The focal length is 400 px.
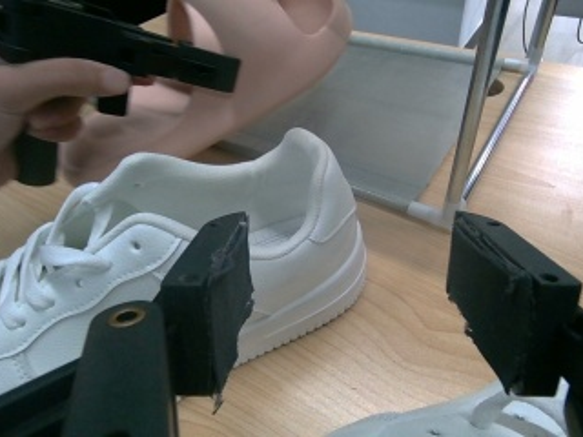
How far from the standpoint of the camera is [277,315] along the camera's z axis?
0.21 meters

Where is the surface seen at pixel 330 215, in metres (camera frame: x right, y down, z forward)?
(0.020, -0.001, 0.196)

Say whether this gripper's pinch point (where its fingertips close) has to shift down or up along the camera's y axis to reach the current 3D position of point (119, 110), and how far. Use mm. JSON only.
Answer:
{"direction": "up", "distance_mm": 73}

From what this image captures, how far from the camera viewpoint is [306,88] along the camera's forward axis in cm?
31.1

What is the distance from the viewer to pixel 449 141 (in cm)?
34.2

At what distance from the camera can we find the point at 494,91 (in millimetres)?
399

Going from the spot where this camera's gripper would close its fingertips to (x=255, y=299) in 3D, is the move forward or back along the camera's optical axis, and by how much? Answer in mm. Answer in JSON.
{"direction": "forward", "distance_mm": 84}

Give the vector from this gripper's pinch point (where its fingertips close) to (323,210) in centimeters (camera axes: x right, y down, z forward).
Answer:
(0.0, -1.0, 8.2)

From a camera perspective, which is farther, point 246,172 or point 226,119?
point 226,119

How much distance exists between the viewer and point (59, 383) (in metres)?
0.07

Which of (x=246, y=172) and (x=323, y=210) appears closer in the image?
(x=323, y=210)

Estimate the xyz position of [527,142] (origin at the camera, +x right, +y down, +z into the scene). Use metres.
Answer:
(0.206, -0.066, 0.332)

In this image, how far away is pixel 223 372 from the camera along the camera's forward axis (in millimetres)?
78

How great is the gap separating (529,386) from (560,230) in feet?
0.78

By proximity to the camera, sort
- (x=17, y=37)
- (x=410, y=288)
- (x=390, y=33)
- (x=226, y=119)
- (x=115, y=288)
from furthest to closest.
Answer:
1. (x=390, y=33)
2. (x=226, y=119)
3. (x=410, y=288)
4. (x=17, y=37)
5. (x=115, y=288)

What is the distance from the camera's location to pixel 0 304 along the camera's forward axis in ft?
0.62

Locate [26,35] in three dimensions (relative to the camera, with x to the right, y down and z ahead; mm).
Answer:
(-129, -90, 201)

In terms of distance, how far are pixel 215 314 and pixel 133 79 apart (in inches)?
8.65

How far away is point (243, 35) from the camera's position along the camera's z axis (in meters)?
0.28

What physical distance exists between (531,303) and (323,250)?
0.13m

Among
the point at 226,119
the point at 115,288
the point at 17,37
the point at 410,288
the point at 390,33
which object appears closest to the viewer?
the point at 115,288

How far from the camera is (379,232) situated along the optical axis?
28.4 cm

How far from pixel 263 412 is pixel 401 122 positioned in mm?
279

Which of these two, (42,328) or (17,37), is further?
(17,37)

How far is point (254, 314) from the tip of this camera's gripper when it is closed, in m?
0.10

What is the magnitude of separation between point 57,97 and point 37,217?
0.546 ft

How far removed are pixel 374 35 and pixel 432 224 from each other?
13.06 inches
